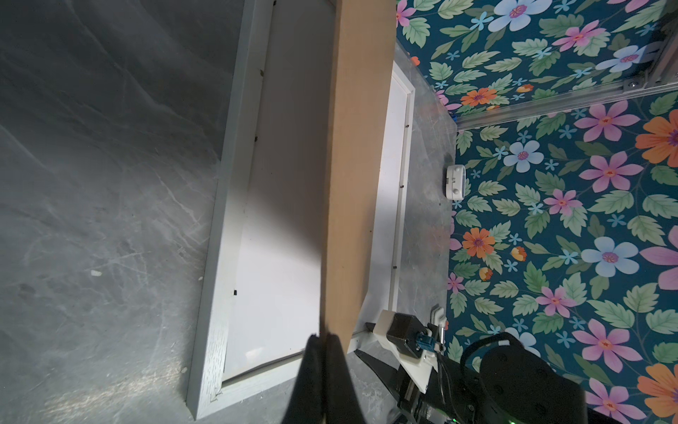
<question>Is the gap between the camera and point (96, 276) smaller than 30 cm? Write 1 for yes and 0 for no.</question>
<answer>1</answer>
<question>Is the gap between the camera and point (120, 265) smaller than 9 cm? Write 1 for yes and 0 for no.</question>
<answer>0</answer>
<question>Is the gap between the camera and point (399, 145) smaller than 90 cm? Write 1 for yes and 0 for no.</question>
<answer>1</answer>
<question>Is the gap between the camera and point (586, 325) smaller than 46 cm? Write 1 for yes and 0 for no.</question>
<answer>0</answer>
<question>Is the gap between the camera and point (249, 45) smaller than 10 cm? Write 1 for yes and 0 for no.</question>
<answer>0</answer>
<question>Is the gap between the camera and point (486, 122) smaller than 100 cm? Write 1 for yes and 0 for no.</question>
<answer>1</answer>
